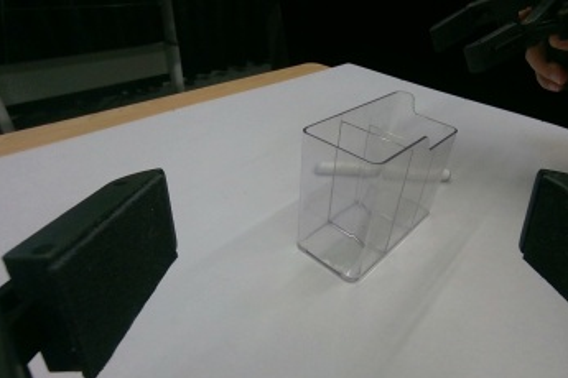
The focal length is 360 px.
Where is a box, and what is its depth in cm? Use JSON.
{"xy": [376, 186], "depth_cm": 21.6}
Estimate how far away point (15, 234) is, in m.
0.276
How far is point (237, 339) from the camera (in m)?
0.220
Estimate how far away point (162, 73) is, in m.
1.835
